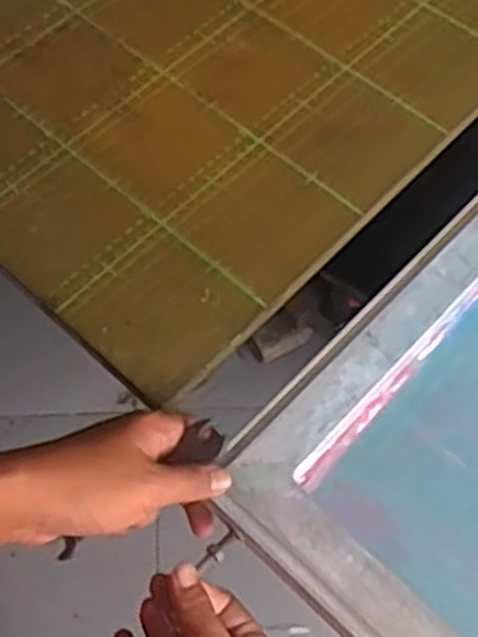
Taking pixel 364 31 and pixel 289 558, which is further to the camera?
pixel 364 31

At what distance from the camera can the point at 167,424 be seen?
48.8 cm

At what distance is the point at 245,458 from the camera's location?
1.621 feet

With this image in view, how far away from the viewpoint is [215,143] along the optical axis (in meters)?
0.634

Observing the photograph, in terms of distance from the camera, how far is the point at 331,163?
63.1 centimetres

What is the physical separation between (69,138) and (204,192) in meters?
0.111

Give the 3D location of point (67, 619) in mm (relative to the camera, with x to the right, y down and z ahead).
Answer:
(-270, 472, 1380)

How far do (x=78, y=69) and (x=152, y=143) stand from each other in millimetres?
93

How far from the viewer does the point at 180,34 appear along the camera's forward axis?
0.685 m

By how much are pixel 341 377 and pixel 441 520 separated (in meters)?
0.100

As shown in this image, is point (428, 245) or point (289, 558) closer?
point (289, 558)

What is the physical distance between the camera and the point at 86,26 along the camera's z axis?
690 mm

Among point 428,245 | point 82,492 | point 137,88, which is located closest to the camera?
point 82,492

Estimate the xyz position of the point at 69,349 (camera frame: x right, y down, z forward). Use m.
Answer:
(-0.421, 0.077, 2.154)

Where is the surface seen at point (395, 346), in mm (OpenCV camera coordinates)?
(95, 17, 529)

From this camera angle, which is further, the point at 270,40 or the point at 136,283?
the point at 270,40

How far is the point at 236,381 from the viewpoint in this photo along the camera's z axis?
1.952 feet

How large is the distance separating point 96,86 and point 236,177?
0.444 feet

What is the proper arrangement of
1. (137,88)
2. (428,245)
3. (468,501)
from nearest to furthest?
(468,501) < (428,245) < (137,88)

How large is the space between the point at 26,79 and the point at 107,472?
35.7cm

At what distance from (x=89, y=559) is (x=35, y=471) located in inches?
40.22

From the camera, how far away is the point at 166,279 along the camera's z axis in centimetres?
58.3

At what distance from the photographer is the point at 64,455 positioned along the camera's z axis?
1.448 ft
